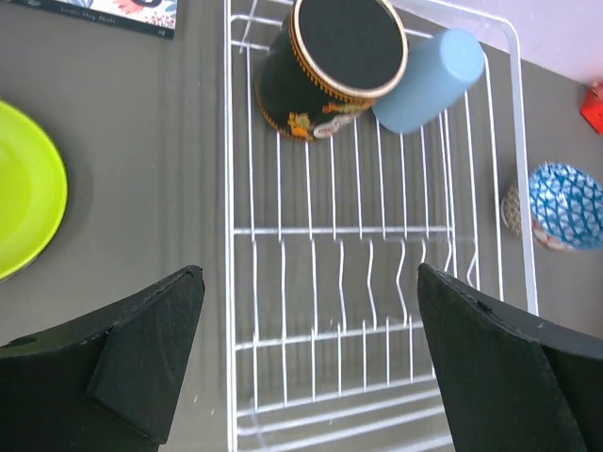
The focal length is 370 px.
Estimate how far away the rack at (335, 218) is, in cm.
37.9
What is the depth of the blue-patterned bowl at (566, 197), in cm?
48.9
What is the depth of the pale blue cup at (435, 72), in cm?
35.8
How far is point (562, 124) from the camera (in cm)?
57.7
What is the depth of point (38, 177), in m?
0.296
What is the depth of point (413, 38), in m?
0.475
